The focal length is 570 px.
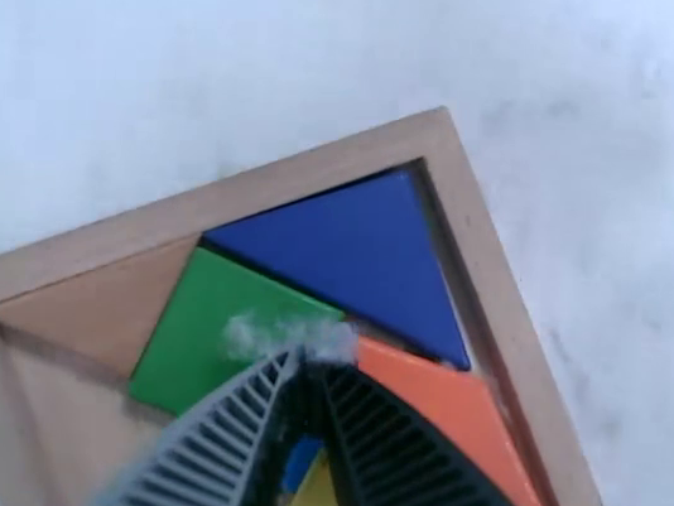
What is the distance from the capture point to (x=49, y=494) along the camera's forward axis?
0.365 ft

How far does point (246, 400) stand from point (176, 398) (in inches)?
0.63

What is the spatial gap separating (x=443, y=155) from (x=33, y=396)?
0.094 m

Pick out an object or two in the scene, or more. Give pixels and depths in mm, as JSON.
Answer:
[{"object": "green square", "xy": [193, 338], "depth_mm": 111}, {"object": "blue triangle", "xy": [351, 255], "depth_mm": 114}, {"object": "square wooden tray", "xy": [490, 288], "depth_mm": 117}]

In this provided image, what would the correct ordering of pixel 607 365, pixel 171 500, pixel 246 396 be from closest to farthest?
pixel 171 500, pixel 246 396, pixel 607 365

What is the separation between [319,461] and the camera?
0.115 meters

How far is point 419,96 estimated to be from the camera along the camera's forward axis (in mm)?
121

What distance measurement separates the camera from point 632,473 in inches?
4.94

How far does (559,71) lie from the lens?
122 millimetres

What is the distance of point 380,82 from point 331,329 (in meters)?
0.052

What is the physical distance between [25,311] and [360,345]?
0.212ft

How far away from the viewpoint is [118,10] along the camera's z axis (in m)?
0.116

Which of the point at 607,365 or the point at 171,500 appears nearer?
the point at 171,500

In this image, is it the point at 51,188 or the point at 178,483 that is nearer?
the point at 178,483

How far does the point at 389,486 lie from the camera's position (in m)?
0.087

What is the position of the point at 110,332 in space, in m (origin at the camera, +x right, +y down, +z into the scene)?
(-0.044, 0.016, 0.111)

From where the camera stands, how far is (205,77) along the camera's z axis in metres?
0.118

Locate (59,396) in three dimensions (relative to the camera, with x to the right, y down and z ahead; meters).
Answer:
(-0.054, 0.028, 0.111)
